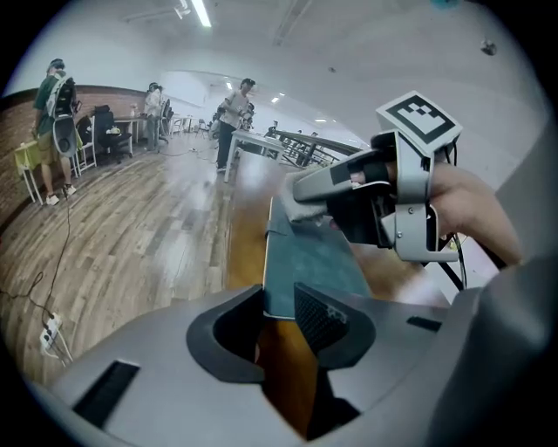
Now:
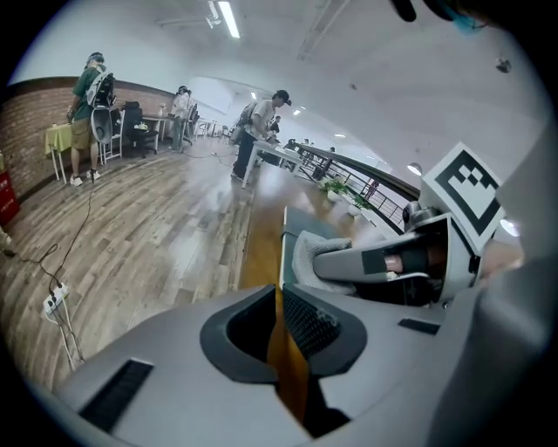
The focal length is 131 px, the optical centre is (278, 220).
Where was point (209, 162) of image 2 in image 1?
[188, 159]
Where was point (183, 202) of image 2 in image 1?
[164, 204]
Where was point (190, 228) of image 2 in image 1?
[174, 231]
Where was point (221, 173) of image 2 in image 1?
[201, 169]
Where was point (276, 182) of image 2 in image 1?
[260, 172]
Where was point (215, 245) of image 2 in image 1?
[203, 246]
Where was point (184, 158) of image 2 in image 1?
[161, 158]
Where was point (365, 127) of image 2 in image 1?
[346, 111]
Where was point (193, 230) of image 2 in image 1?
[177, 234]
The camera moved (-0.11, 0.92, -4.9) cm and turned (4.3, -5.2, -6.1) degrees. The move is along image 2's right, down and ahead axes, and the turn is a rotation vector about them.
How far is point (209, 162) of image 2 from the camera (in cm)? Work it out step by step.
Match in image 1: (188, 159)
Lens distortion: too large to triangulate
Depth ≈ 248.1 cm
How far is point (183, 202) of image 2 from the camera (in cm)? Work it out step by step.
Match in image 1: (164, 204)
Lens distortion: too large to triangulate
Depth ≈ 125.5 cm
